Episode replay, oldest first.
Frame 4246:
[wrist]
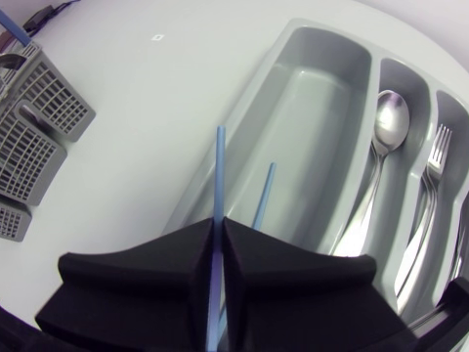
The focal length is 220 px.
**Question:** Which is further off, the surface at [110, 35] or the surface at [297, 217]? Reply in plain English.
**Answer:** The farther one is the surface at [110, 35].

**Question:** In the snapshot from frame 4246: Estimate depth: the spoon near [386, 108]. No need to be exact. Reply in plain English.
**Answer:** 163 millimeters from the camera.

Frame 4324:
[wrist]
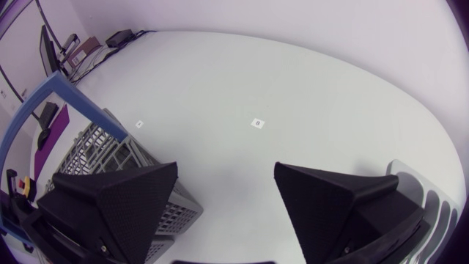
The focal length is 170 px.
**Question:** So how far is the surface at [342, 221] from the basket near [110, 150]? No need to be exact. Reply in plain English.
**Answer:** Looks like 176 millimeters.

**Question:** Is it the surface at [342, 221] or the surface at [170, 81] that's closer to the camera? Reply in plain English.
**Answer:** The surface at [342, 221] is nearer.

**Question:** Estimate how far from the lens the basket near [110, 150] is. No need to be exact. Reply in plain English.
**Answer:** I'd say 129 millimeters.

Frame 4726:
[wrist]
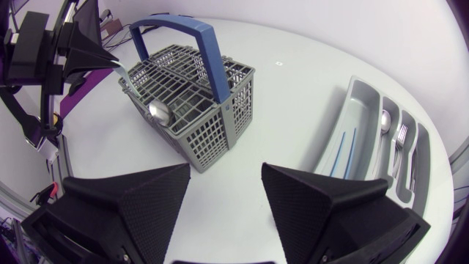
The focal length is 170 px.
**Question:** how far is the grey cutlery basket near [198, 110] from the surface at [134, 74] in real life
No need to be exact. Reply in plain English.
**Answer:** About 179 millimeters, straight-line.

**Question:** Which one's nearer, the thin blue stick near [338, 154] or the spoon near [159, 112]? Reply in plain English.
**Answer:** The spoon, by the look of it.

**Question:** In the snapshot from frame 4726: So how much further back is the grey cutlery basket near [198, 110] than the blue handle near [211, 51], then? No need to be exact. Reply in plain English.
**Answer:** Looks like 43 millimeters.

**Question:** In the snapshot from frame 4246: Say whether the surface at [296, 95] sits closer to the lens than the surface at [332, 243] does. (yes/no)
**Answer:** No

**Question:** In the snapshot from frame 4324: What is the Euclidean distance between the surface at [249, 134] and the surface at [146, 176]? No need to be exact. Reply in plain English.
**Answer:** Looks like 198 millimeters.

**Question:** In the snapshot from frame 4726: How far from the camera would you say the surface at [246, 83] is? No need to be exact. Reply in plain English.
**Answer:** The depth is 225 millimeters.

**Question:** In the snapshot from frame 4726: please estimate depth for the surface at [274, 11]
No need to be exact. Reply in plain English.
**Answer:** That's 562 millimeters.

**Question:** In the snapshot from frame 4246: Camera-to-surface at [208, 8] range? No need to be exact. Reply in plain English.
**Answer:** Around 290 millimeters.

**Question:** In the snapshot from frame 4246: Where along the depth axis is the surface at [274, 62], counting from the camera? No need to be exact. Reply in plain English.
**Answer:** Depth: 156 millimeters.

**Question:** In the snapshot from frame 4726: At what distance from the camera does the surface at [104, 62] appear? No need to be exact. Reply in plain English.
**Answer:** Its depth is about 144 millimeters.

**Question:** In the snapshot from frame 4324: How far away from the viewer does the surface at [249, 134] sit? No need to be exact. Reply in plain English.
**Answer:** 251 millimeters or so.

